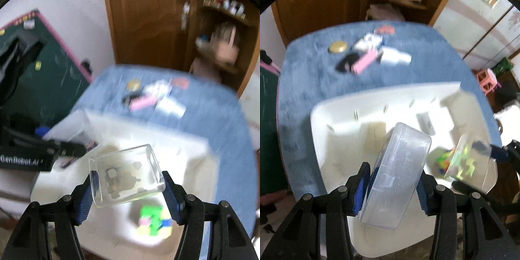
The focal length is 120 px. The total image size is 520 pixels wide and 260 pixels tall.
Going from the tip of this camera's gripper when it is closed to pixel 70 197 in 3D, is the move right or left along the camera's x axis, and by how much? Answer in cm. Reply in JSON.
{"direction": "left", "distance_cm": 4.3}

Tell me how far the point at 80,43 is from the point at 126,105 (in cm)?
84.5

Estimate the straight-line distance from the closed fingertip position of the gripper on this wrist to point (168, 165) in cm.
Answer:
16.6

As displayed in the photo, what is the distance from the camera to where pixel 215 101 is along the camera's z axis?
1.250 feet

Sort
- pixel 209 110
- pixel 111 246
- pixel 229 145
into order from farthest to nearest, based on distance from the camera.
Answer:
pixel 209 110 → pixel 229 145 → pixel 111 246

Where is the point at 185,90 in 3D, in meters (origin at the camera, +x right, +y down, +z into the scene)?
(0.207, -0.153, 0.418)

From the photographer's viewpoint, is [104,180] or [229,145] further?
[229,145]

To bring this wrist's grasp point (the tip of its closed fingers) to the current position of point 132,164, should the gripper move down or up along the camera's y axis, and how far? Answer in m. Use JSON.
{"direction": "up", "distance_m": 0.019}

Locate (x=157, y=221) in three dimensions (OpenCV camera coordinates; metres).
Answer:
(0.046, 0.148, 0.157)

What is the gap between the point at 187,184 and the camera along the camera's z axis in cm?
23.4

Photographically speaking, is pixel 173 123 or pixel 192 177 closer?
pixel 192 177

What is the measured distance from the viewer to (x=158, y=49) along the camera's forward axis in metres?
1.115

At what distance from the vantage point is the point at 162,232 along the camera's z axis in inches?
5.72

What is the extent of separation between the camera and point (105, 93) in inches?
17.16

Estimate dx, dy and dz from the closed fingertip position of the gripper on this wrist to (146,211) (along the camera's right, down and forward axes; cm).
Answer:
(2.7, 8.5, 4.4)

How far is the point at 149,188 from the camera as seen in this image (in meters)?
0.089

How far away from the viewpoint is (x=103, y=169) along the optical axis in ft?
0.343

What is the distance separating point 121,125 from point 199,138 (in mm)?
213

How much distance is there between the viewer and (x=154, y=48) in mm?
1127

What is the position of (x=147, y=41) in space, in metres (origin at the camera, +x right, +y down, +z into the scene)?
(0.188, -0.969, 1.075)

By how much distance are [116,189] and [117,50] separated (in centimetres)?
156.3

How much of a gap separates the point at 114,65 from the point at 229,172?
1.570 m

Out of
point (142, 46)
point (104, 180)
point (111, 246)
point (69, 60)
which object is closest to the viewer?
point (104, 180)

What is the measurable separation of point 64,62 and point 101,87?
11.26 inches

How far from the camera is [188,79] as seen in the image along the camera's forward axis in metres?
0.462

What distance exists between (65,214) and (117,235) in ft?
0.689
